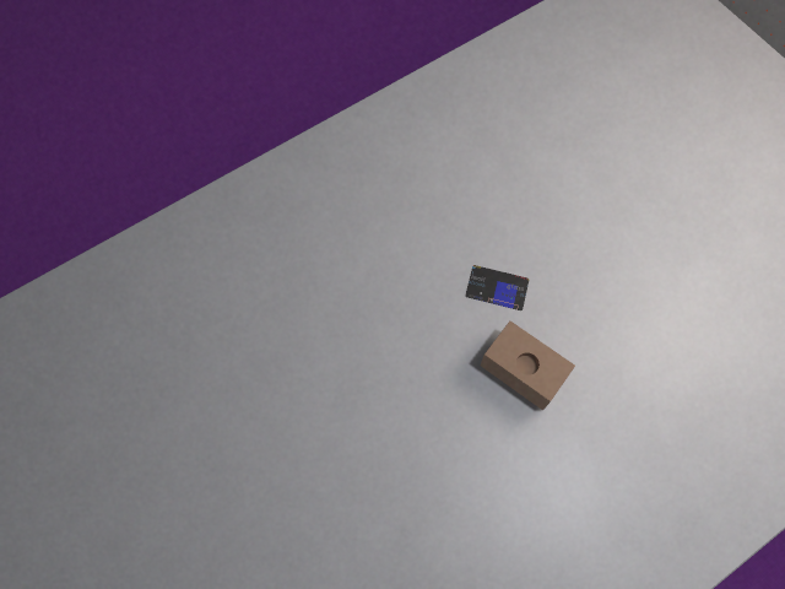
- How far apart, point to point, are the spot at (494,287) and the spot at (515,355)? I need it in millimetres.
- 131 millimetres
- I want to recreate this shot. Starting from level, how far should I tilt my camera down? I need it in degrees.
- 67°
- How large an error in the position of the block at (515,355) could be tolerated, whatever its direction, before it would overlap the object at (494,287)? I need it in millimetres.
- 39 millimetres
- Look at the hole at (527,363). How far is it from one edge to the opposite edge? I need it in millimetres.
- 31 millimetres
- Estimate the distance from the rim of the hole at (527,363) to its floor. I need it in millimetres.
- 13 millimetres
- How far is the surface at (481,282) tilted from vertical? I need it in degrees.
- 90°
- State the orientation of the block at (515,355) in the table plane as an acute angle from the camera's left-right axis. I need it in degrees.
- 38°
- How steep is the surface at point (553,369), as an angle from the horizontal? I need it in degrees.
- 0°
